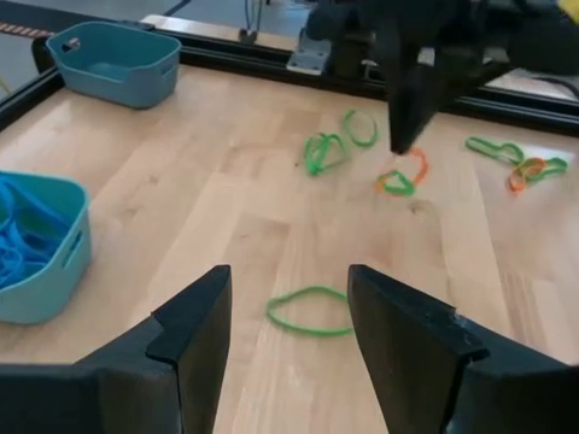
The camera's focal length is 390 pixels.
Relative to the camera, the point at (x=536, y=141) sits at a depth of 0.533 m.
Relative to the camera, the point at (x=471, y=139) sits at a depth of 0.514 m.
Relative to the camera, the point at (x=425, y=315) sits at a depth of 0.077 m.
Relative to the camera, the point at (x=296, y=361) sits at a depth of 0.272 m.
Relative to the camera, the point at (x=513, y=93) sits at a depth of 0.581 m.
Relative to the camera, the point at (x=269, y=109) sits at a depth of 0.516 m.
